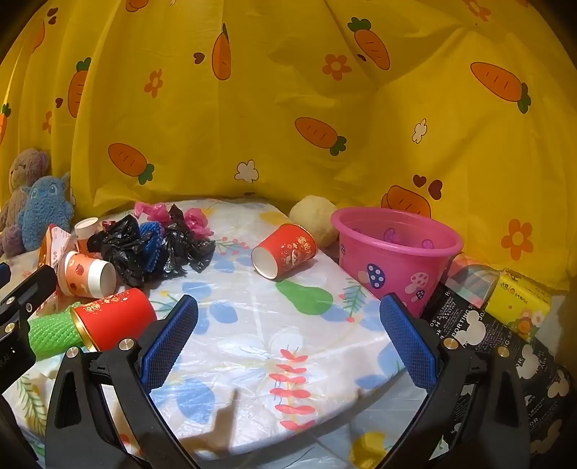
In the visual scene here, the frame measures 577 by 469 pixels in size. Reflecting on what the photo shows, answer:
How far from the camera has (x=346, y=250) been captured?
344 millimetres

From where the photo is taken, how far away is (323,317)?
0.835ft

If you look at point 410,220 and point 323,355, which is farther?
point 410,220

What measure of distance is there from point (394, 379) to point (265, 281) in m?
0.217

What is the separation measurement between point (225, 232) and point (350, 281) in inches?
10.52

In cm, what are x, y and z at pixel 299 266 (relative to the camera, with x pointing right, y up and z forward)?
(2.0, -4.9, 35.6)

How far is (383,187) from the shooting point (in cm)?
60.2

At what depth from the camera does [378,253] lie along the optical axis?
28.1 cm

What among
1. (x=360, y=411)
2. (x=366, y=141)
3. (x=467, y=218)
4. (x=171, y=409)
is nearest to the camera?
(x=171, y=409)

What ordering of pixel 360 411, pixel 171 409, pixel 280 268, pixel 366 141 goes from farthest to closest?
pixel 366 141 → pixel 280 268 → pixel 360 411 → pixel 171 409

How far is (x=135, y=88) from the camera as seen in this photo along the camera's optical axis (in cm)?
40.6

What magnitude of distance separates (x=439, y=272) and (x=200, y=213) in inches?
17.59

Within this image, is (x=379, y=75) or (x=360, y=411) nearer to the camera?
(x=360, y=411)

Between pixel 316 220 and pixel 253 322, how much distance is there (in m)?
0.356

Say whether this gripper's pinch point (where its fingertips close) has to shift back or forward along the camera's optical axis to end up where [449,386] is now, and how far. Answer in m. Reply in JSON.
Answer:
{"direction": "back", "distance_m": 0.089}

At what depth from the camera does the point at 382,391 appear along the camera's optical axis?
17.8 centimetres

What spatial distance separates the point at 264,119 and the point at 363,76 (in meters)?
0.329

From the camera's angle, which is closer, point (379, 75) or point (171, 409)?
point (171, 409)

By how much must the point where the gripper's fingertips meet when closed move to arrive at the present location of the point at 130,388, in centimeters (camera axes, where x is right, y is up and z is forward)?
(-4.8, -0.9, -8.7)

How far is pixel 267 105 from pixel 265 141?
0.115m

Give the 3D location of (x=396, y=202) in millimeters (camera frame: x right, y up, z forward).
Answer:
(303, 93, 560)

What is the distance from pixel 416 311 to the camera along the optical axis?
12.15 inches

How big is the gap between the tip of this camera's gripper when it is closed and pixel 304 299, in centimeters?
16.4

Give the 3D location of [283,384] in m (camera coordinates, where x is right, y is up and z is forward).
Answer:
(-0.003, -0.133, 0.169)

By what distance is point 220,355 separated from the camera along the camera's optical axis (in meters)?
0.194

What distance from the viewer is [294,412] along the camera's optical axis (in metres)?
0.142

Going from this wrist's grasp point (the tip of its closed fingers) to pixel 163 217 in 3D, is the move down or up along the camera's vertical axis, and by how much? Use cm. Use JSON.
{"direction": "up", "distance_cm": 7.0}
